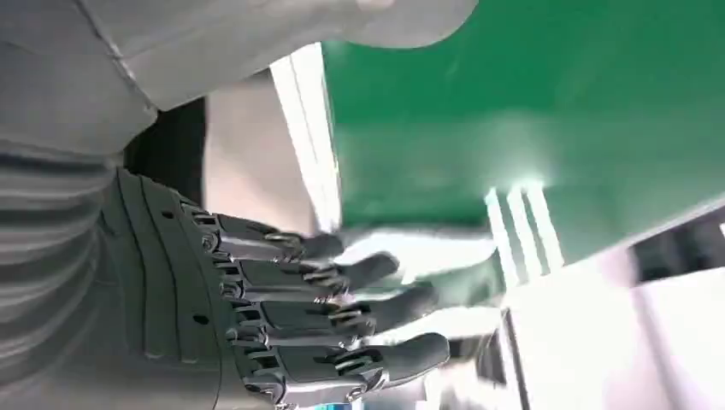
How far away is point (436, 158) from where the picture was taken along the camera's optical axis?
510 mm

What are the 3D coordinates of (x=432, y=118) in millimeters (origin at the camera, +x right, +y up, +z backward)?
(81, 104, -433)

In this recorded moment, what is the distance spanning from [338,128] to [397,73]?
0.345ft

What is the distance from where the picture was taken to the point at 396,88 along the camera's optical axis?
385mm

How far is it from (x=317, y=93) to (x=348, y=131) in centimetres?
7.3

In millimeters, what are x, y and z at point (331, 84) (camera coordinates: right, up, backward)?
(-32, 124, -373)

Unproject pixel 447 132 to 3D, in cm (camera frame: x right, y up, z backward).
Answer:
(10.5, 9.2, -46.0)

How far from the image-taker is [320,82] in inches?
14.60

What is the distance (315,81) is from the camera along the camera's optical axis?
36.9 cm

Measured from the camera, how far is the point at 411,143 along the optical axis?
0.48 meters

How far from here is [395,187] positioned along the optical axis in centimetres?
58.0

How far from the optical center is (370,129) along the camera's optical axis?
0.44 metres

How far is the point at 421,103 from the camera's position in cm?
40.7

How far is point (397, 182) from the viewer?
1.857 feet
